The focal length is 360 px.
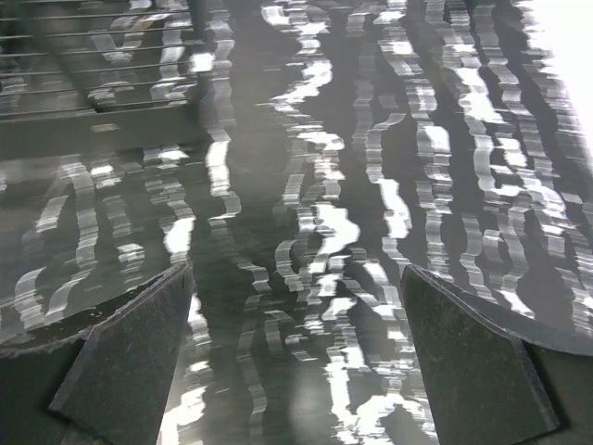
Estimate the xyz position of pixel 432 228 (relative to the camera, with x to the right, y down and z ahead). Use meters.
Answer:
(0.112, 0.002, 0.307)

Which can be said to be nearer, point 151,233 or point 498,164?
point 151,233

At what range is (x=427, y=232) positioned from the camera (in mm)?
306

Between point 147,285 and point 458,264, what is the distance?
258 mm

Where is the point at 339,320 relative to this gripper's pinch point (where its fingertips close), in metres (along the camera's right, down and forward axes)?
(0.032, 0.053, 0.130)

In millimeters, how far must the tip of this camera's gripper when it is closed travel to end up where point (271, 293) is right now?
135

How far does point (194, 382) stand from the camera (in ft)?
0.841

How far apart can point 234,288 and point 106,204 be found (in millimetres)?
122

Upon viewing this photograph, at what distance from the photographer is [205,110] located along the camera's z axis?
31.4cm

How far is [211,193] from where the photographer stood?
0.295 meters

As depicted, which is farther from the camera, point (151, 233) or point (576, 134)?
point (576, 134)

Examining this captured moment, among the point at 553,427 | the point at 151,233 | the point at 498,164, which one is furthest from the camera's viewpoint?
the point at 498,164

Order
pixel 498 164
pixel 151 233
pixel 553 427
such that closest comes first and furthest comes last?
pixel 553 427 < pixel 151 233 < pixel 498 164

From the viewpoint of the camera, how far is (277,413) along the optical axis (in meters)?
0.257

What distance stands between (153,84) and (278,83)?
110mm

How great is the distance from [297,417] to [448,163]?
0.246 metres

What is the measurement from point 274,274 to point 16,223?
0.200m

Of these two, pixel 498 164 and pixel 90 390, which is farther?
pixel 498 164

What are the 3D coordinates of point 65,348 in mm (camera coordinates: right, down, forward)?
(-45, 23, 69)

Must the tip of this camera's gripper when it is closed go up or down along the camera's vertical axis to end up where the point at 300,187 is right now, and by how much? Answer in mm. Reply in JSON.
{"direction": "up", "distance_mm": 52}

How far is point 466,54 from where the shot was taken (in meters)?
0.362

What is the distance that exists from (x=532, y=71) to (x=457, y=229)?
198mm

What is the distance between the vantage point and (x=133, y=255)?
27.5cm

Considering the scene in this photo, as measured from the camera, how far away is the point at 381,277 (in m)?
0.291

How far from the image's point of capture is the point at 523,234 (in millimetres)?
315

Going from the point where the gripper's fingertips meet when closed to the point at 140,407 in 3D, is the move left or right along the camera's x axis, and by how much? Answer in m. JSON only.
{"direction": "left", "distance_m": 0.043}

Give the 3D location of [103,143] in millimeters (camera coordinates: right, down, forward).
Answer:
(-149, -63, 273)
